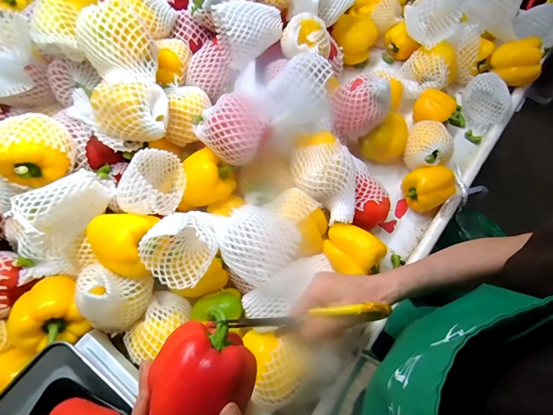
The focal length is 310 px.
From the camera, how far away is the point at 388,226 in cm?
56.1

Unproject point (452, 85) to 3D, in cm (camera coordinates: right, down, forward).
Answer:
(41.8, -28.8, 70.6)

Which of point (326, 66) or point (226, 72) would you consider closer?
point (326, 66)

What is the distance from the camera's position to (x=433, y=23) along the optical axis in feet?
2.13

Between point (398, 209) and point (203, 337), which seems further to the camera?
point (398, 209)

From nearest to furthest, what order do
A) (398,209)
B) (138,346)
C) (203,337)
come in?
(203,337) → (138,346) → (398,209)

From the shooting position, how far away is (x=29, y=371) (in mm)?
383

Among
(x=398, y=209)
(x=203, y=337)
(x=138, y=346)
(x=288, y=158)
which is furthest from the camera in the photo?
(x=398, y=209)

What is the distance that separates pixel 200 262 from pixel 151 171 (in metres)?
0.16

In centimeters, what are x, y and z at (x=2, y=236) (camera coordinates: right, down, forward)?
(-43.5, 4.7, 52.3)

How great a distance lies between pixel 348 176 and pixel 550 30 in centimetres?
73.9

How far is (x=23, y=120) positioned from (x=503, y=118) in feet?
2.76

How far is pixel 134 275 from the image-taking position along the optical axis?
0.43 m

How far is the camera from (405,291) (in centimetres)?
32.2

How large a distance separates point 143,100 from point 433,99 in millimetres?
524

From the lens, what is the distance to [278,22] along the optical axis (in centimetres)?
54.4

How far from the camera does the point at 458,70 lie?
0.68 metres

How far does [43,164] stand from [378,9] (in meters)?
0.73

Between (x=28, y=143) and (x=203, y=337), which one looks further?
(x=28, y=143)

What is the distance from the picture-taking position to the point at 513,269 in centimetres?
31.8

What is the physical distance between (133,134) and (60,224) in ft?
0.53

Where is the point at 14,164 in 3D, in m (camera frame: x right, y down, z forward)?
(-0.347, -0.057, 0.435)

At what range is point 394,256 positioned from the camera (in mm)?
526
